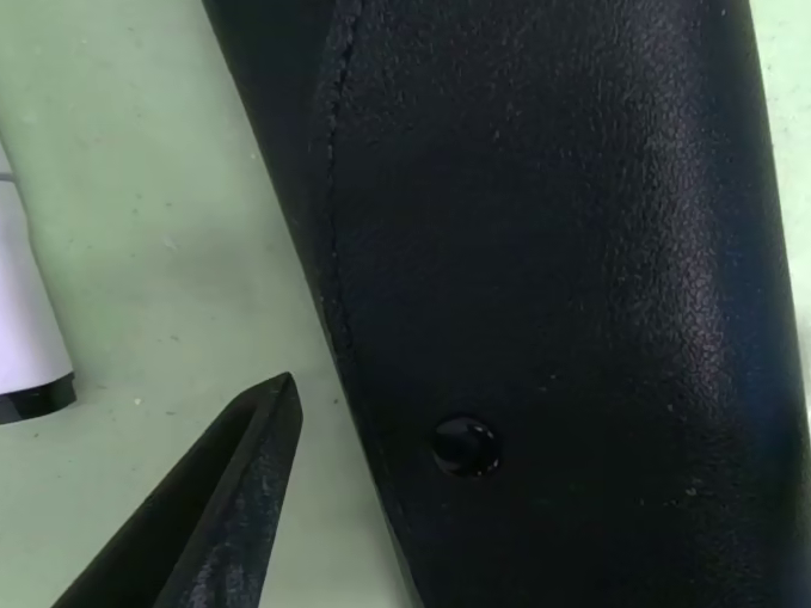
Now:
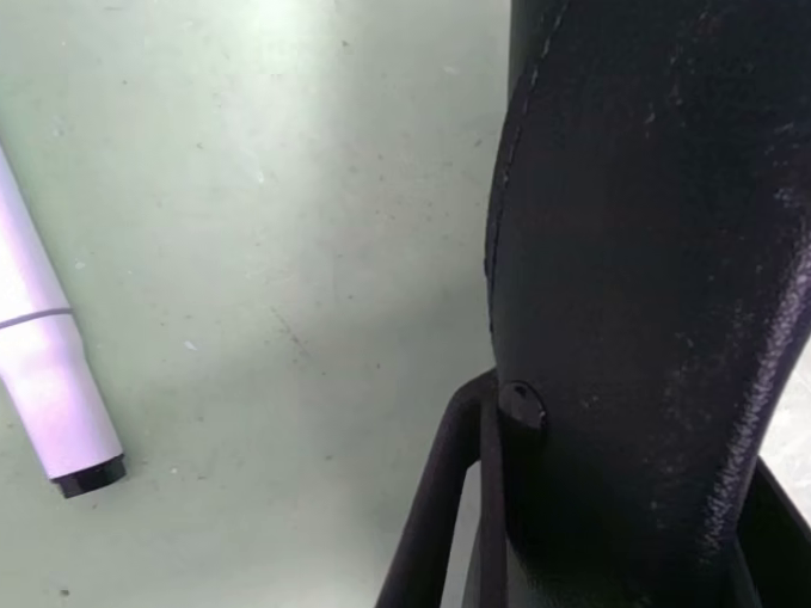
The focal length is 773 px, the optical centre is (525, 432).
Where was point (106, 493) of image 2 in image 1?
[50, 422]
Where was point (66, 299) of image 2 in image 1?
[6, 160]
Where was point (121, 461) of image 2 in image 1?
[69, 383]
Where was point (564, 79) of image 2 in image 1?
on the gripper
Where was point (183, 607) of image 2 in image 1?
hidden
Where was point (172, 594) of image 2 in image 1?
hidden
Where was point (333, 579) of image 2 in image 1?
[326, 554]
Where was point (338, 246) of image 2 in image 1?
hidden
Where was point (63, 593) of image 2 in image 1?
out of view
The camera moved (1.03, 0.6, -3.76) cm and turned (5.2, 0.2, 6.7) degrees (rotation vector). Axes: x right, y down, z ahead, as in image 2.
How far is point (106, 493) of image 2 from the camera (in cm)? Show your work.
Same point in image 1: (50, 422)
Lens distortion: small
With the camera's turn undone = (50, 422) rotated by (-5.2, -0.2, -6.7) degrees = (50, 548)
Disparity in x = 50 - 106 = -56 px
Pixels from centre = 50 - 525 = -475 px
Depth = (focal length × move right - pixels from centre × move ahead) / disparity = (773 × 1.03 - (-475) × (-3.76)) / (-56) = (796.19 - 1786) / (-56) = -989.81 / (-56) = 17.7 cm
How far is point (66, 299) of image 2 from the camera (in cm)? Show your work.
Same point in image 1: (6, 160)
Lens distortion: small
With the camera's turn undone = (6, 160) rotated by (-5.2, -0.2, -6.7) degrees = (-9, 296)
Disparity in x = -9 - 66 = -75 px
Pixels from centre = -9 - 525 = -534 px
Depth = (focal length × move right - pixels from centre × move ahead) / disparity = (773 × 1.03 - (-534) × (-3.76)) / (-75) = (796.19 - 2007.84) / (-75) = -1211.65 / (-75) = 16.2 cm
